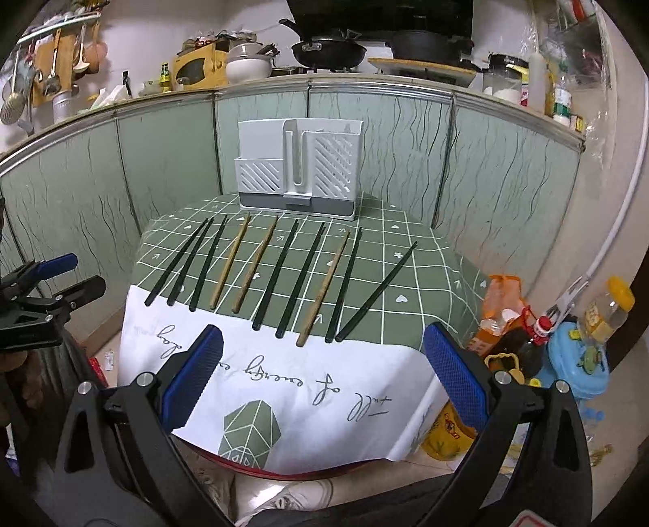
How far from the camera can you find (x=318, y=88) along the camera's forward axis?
2.150ft

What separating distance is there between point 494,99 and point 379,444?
2.602 feet

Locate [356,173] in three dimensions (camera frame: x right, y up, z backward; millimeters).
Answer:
(60, 148, -413)

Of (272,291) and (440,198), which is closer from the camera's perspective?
(272,291)

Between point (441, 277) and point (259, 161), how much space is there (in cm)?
37.1

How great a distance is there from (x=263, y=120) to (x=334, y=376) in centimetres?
43.4

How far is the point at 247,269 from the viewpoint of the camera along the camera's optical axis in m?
0.337

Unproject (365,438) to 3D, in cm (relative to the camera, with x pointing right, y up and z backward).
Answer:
(4.4, -18.4, -20.4)

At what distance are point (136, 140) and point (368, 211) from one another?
2.568 ft

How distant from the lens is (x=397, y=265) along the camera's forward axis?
14.01 inches

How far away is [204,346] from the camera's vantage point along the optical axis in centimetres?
8.9

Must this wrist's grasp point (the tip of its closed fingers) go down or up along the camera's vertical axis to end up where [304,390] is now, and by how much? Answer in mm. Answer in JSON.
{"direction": "down", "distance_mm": 78}

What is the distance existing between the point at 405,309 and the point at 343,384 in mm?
126

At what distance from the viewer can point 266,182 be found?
0.455m

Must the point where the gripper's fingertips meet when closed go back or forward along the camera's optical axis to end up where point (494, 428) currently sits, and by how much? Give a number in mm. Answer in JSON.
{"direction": "back", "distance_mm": 87}

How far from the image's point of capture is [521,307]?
53.3 centimetres

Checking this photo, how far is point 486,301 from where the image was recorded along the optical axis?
1.953 ft

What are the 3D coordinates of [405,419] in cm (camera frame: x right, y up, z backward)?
(9.9, -19.1, -23.9)

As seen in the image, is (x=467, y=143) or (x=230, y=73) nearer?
(x=467, y=143)

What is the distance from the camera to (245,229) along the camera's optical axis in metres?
0.425

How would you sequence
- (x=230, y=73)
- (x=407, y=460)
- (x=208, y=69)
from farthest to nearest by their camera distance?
(x=208, y=69) → (x=230, y=73) → (x=407, y=460)

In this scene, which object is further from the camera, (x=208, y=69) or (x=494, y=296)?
(x=208, y=69)

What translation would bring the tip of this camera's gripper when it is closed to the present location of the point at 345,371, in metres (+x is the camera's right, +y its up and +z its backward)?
(0.021, -0.069, -0.087)

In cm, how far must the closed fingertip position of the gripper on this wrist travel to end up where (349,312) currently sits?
15.8

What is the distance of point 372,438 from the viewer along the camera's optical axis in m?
0.214

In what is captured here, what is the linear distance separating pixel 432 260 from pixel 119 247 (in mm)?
923

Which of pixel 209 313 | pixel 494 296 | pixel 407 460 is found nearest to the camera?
pixel 209 313
